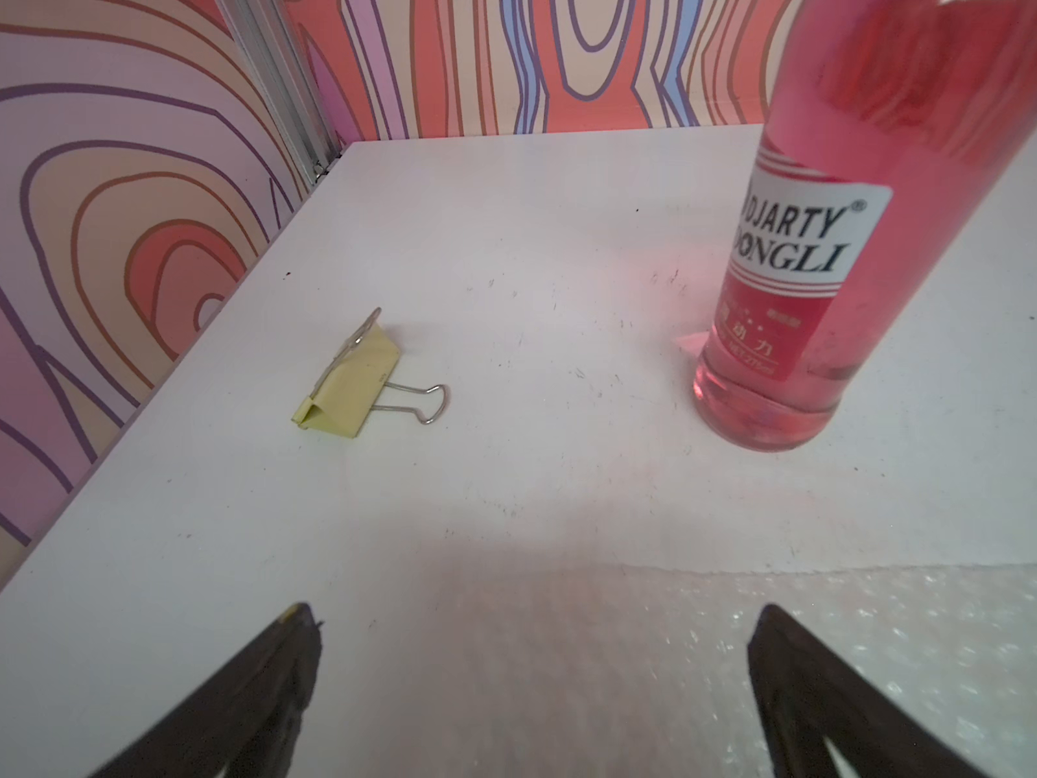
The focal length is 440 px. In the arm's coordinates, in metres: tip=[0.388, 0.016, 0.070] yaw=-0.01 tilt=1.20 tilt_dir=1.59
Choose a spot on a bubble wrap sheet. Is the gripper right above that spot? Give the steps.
Bubble wrap sheet: pixel (587, 676)
Spot straight below the gripper: (542, 683)
Offset right in the image ≈ 0.015 m
Offset up in the image ≈ 0.001 m
Image right, in the arm's axes = (cos(yaw), sin(yaw)) = (cos(-0.01), sin(-0.01)) = (1.000, -0.010)
Image up, in the arm's axes = (-sin(yaw), cos(yaw)) = (0.010, 1.000)
Move = offset right × image right + offset up × image up = 0.015 × (1.000, -0.010) + 0.001 × (0.010, 1.000) = (0.015, 0.001) m
New position = tip + move = (0.388, 0.016) + (0.015, 0.001) = (0.403, 0.017) m
Distance to move = √(0.015² + 0.001²) = 0.015 m
Lined up (within 0.02 m)? 0.015 < 0.02, so yes
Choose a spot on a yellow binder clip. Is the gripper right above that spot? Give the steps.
Yellow binder clip: pixel (337, 406)
Spot straight below the gripper: (542, 683)
Offset right in the image ≈ -0.092 m
Offset up in the image ≈ 0.102 m
Image right, in the arm's axes = (cos(yaw), sin(yaw)) = (cos(-0.01), sin(-0.01)) = (1.000, -0.010)
Image up, in the arm's axes = (-sin(yaw), cos(yaw)) = (0.010, 1.000)
Move = offset right × image right + offset up × image up = -0.092 × (1.000, -0.010) + 0.102 × (0.010, 1.000) = (-0.091, 0.103) m
New position = tip + move = (0.388, 0.016) + (-0.091, 0.103) = (0.297, 0.119) m
Distance to move = √((-0.091)² + 0.103²) = 0.137 m
Lined up (within 0.02 m)? 0.137 ≥ 0.02, so no
